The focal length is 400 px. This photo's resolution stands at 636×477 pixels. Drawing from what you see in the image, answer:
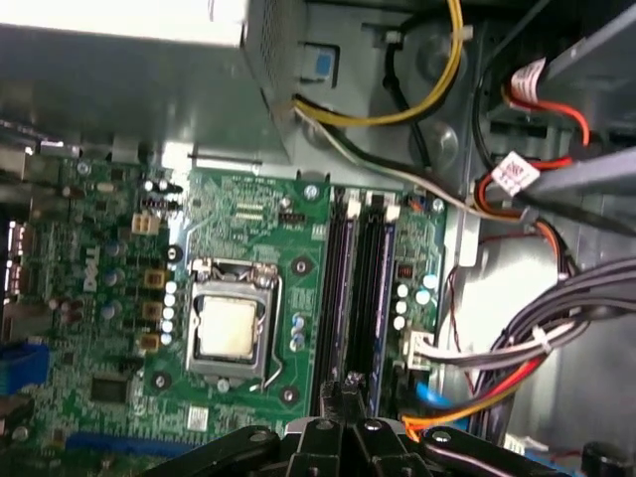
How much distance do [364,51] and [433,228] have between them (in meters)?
0.11

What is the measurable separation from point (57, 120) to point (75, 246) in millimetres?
81

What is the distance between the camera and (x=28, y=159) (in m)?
0.20

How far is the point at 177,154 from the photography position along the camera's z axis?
0.751ft

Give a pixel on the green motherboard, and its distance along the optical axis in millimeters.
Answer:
[249, 209], 228 millimeters

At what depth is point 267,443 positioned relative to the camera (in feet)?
0.32

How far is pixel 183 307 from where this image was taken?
0.23 metres

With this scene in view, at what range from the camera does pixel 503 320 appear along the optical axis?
0.798 feet

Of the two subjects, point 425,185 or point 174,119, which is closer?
point 174,119

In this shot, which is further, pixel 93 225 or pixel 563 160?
pixel 93 225

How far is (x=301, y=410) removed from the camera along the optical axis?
0.751ft

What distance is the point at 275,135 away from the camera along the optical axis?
0.17m

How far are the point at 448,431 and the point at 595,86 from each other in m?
0.16

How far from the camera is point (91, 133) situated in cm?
20.0

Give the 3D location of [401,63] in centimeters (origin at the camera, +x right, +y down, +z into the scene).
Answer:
(5.1, -10.9, 23.6)

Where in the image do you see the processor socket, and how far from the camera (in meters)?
(227,329), 0.223 meters

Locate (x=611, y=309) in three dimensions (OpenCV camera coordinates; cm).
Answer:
(12.3, 2.7, 16.2)

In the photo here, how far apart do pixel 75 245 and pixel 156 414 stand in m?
0.11
